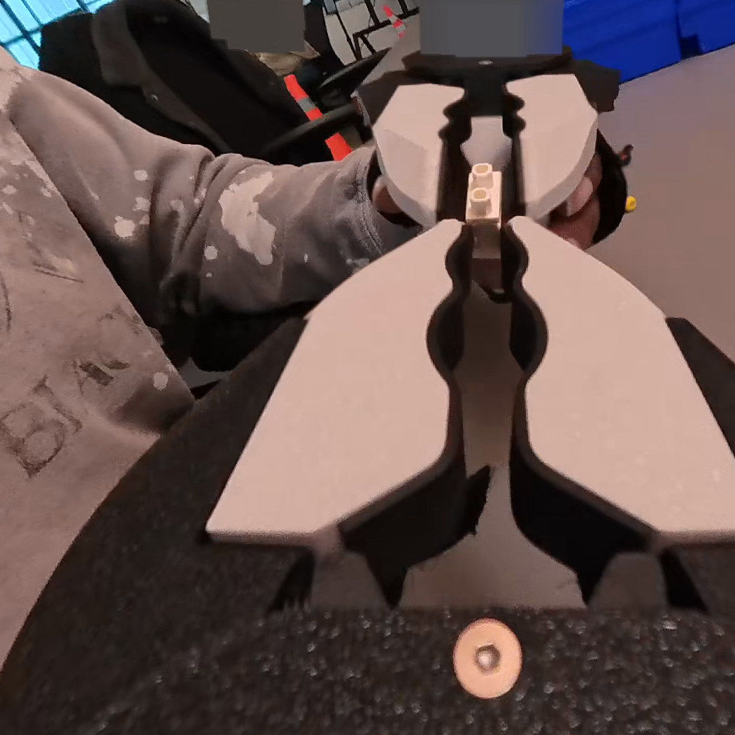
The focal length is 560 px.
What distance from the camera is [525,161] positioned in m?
0.138

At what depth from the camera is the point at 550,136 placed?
0.143 meters

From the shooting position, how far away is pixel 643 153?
402mm

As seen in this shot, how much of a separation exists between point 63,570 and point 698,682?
0.064 m

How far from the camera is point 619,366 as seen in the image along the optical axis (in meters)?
0.080

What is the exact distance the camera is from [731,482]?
2.53 inches

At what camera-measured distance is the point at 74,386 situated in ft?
1.079

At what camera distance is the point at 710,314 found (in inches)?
9.78

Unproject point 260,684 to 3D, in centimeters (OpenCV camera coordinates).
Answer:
(-0.7, 2.6, 5.7)

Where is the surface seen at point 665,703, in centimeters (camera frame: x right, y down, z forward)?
(2.6, 2.7, 4.8)

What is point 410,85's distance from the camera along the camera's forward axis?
0.202m

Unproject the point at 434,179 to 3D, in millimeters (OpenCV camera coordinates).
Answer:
(19, -51, 143)

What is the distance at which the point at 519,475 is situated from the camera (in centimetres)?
7.5
